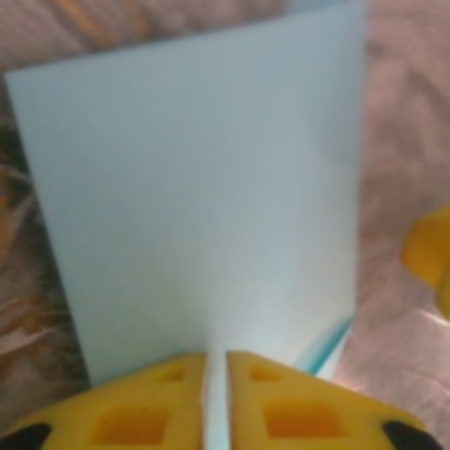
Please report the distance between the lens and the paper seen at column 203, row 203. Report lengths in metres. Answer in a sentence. The paper seen at column 203, row 203 lies at roughly 0.091 meters from the camera.
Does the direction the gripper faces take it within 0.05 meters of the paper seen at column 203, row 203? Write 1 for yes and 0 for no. 1
